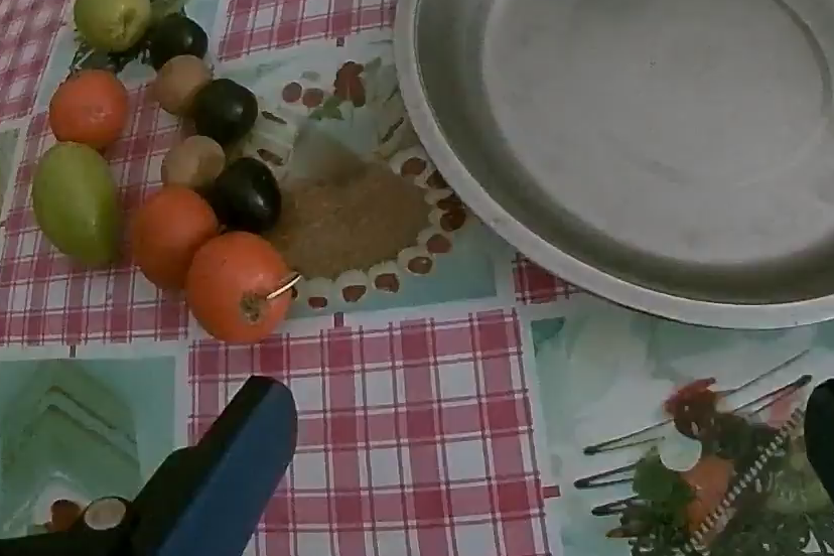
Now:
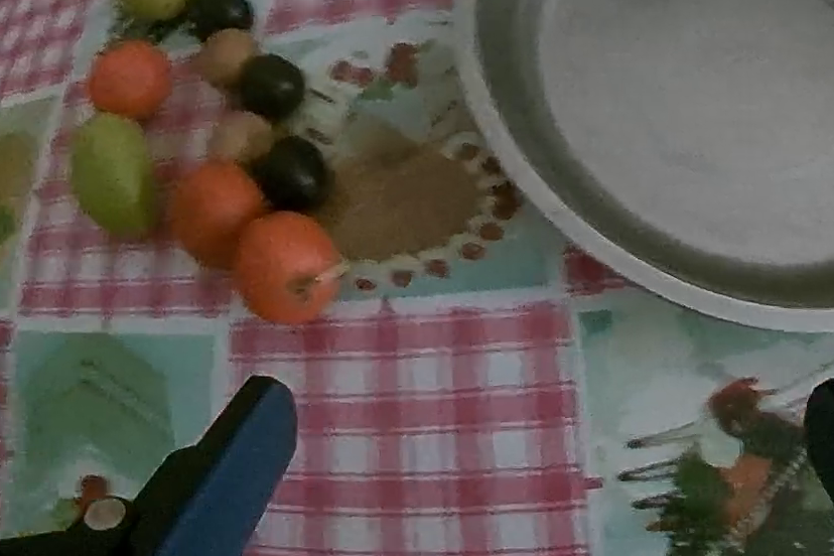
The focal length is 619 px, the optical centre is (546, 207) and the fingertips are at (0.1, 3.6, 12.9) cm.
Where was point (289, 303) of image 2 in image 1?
[241, 323]
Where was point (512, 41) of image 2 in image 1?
[453, 56]
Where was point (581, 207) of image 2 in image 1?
[527, 216]
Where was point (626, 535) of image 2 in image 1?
[586, 542]
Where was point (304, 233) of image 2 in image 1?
[256, 253]
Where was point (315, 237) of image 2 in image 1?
[267, 256]
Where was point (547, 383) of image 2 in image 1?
[501, 392]
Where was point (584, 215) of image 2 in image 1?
[530, 223]
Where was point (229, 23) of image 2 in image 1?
[183, 50]
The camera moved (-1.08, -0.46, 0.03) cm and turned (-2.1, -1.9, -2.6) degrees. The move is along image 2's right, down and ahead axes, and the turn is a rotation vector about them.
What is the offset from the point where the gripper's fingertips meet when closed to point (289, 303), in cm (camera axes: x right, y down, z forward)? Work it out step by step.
Same point in image 1: (241, 323)
Lens distortion: too large to triangulate
Estimated depth: about 17.7 cm
Right of the camera: about -7.9 cm
Down from the camera: about 2.9 cm
From the fingertips = (right, down, depth) - fingertips = (-7.9, 2.9, 17.7) - (0.1, 3.6, 12.9) = (-8.0, -0.7, 4.8) cm
Between the fingers? no
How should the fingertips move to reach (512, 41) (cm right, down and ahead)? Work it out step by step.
Same point in image 1: (453, 56)
Lens distortion: small
Corrected for the turn = (453, 56) rotated by (2.1, 1.9, 2.6) degrees = (481, 29)
Disparity in x = 481 - 512 = -31 px
Pixels from centre = 481 - 546 = -65 px
Depth = (focal length * move right - pixels from centre * move ahead) / disparity = (619 * (-1.08) - (-65) * 0.03) / (-31) = (-668.52 - (-1.95)) / (-31) = -666.57 / (-31) = 21.5 cm
Right of the camera = (x - centre x) * depth / focal length = (512 - 546) * 21.5 / 619 = -1.2 cm
Down from the camera = (y - centre y) * depth / focal length = (41 - 207) * 21.5 / 619 = -5.8 cm
From the fingertips = (right, down, depth) - fingertips = (-1.2, -5.8, 21.5) - (0.1, 3.6, 12.9) = (-1.3, -9.4, 8.6) cm
Between the fingers? no
